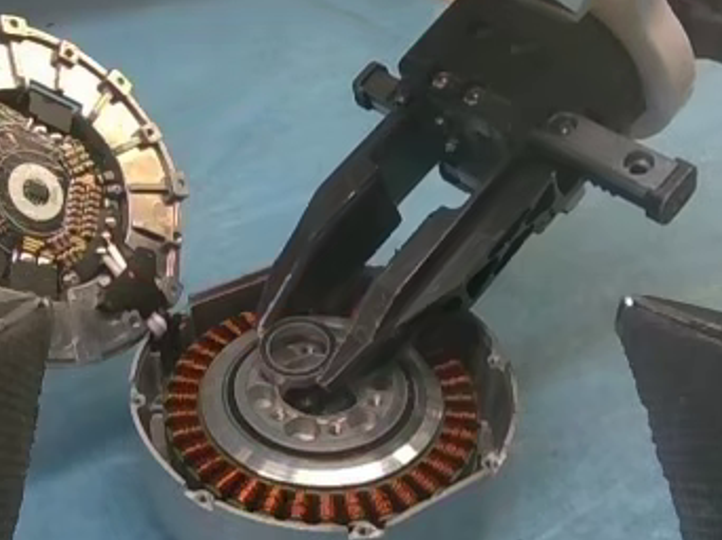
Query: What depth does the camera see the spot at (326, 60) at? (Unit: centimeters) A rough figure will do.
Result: around 46 cm
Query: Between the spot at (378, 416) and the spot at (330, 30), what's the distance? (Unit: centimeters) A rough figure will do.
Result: around 36 cm
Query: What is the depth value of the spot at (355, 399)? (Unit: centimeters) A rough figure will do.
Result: around 20 cm
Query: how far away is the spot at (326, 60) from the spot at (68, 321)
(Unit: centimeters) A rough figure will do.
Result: around 30 cm
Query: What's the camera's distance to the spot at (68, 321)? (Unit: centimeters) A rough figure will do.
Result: around 19 cm
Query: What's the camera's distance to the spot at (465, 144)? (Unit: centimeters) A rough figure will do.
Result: around 22 cm
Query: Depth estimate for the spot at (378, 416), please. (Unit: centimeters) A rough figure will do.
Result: around 20 cm
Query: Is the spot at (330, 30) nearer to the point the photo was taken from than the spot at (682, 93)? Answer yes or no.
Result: no
